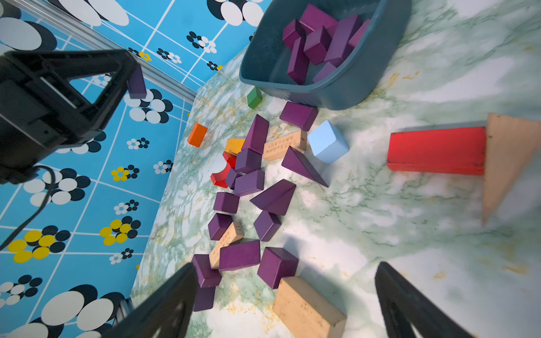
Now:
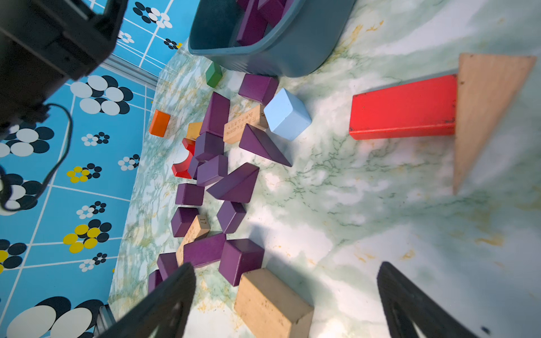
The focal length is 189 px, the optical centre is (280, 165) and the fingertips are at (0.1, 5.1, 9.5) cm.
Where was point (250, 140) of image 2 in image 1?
[292, 161]
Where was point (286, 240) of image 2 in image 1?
[321, 253]
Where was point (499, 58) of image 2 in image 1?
[522, 121]
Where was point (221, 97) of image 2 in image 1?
[262, 119]
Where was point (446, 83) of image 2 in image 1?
[476, 133]
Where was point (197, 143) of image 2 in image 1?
[239, 157]
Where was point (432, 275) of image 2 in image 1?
[461, 295]
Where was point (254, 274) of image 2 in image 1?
[291, 280]
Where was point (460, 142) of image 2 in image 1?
[488, 184]
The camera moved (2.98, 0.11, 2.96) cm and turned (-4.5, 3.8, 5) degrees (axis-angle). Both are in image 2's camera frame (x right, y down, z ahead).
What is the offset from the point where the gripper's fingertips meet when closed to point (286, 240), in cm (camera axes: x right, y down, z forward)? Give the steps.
Same point in image 1: (321, 253)
Lens distortion: small
Without the rotation = (321, 253) rotated by (4.5, -3.8, -5) degrees = (313, 231)
Parallax in x = 313 - 286 = 27 px
Pixels from centre = 313 - 280 = 33 px
Depth = (focal length · move right - pixels from centre · move ahead) / parallax = (189 · 2.98 - 33 · 2.96) / 27 = (563.22 - 97.68) / 27 = 465.54 / 27 = 17.2 cm
Right of the camera ≈ 0.6 cm
Down from the camera ≈ 6.4 cm
From the fingertips = (right, down, depth) - fingertips = (0.6, 6.4, 17.2) - (0.1, 5.1, 9.5) = (0.5, 1.3, 7.7) cm
Is that point where the fingertips would close? no
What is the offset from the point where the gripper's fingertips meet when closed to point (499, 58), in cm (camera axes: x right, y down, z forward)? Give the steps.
Same point in image 1: (522, 121)
Lens distortion: small, but non-square pixels can throw off triangulation
Depth ≈ 8.6 cm
Right of the camera ≈ 10.0 cm
Down from the camera ≈ -4.6 cm
From the fingertips = (right, down, depth) - fingertips = (10.0, -4.6, 8.6) - (0.1, 5.1, 9.5) = (9.9, -9.7, -0.9) cm
Is that point where the fingertips would close? no
